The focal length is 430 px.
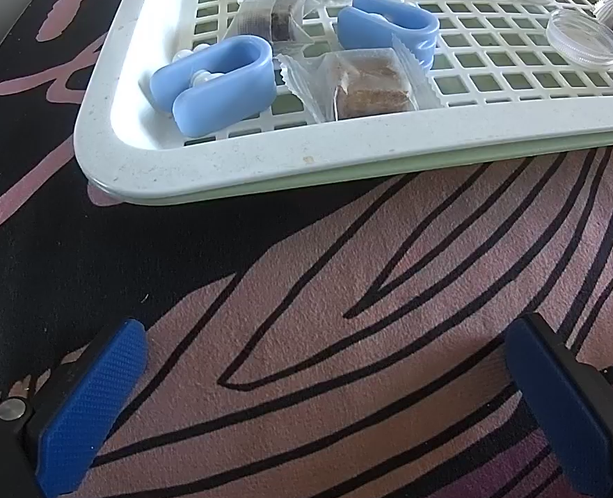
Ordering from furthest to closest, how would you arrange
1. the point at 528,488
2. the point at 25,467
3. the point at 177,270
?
the point at 177,270 → the point at 528,488 → the point at 25,467

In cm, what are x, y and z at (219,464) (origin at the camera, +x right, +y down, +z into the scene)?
(-2.2, 5.6, 9.8)

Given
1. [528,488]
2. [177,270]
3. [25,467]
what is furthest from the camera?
[177,270]

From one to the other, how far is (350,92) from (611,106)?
0.277 ft

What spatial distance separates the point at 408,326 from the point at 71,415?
0.087 meters

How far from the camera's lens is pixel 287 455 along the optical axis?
9.9 cm

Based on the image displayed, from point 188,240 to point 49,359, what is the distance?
0.060 metres

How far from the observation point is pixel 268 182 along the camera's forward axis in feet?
0.324

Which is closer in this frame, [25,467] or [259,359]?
[25,467]

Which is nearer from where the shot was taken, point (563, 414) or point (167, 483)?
point (563, 414)

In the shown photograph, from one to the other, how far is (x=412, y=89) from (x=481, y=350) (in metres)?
0.079

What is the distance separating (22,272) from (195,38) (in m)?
0.121

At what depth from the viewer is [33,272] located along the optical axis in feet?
0.409

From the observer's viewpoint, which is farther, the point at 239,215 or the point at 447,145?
the point at 239,215

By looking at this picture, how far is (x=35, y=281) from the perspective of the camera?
0.404 ft

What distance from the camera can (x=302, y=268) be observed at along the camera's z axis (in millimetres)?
125

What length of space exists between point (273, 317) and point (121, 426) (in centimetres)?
5.4

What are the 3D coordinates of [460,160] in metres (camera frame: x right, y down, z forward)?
(0.039, -0.022, 0.102)

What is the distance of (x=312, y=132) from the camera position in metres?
0.101

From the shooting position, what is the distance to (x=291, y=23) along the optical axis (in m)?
0.143

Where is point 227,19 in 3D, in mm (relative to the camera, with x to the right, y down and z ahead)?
(-38, -104, 173)

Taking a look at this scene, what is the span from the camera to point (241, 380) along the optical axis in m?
0.109

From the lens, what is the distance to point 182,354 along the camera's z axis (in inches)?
4.44
